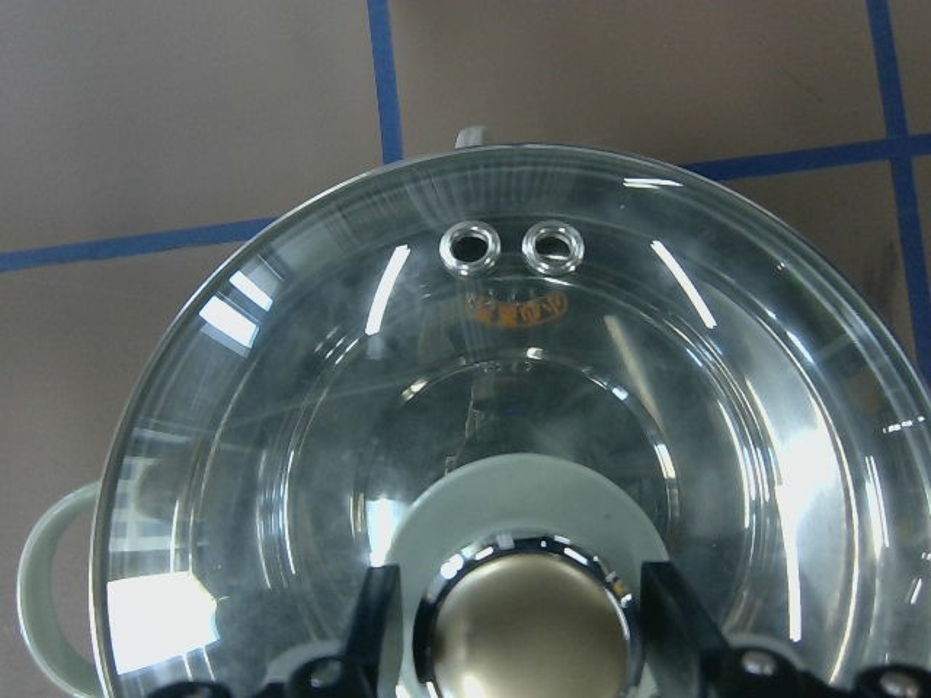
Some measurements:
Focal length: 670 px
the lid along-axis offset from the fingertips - 55mm
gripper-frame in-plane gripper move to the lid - right 15mm, then up 81mm
